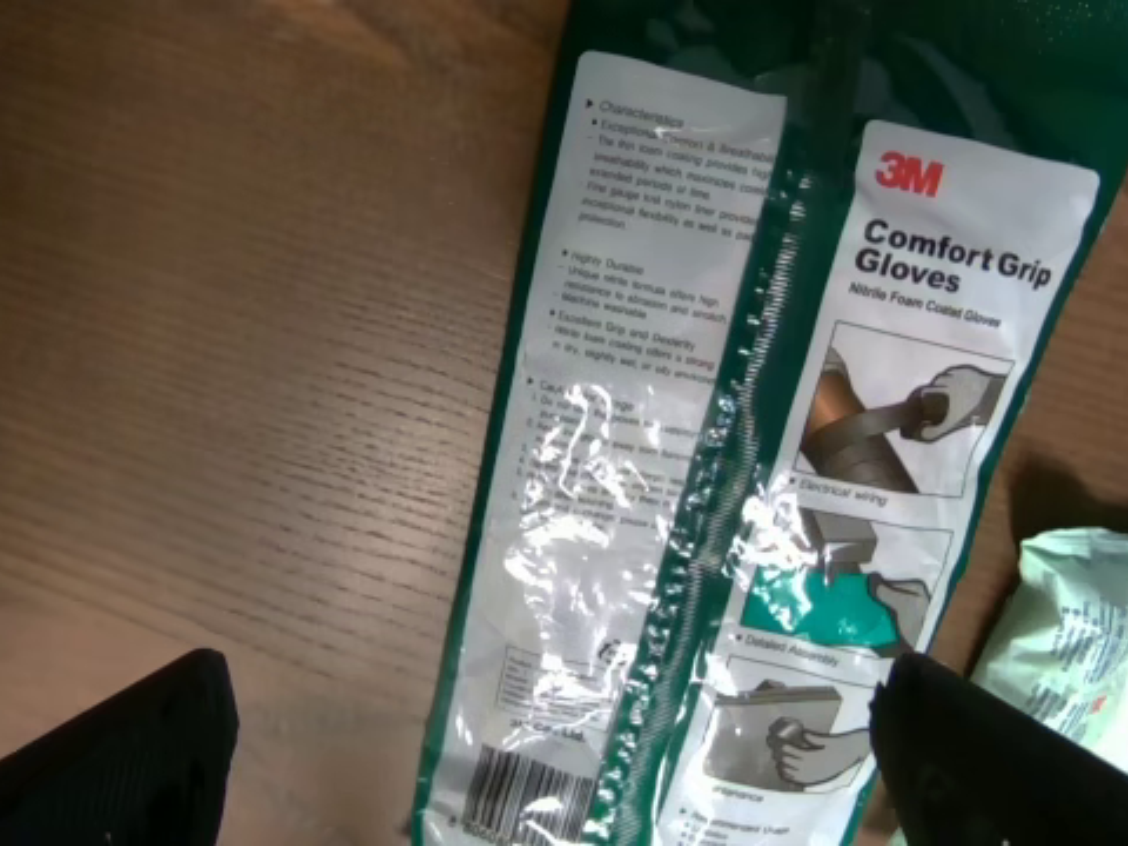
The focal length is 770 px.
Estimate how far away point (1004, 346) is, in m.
0.19
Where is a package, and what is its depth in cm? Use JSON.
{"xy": [833, 165], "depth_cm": 17.7}
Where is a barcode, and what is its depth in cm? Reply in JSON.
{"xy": [529, 800], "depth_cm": 22.8}
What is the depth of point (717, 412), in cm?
19.2
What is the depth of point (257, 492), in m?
0.22
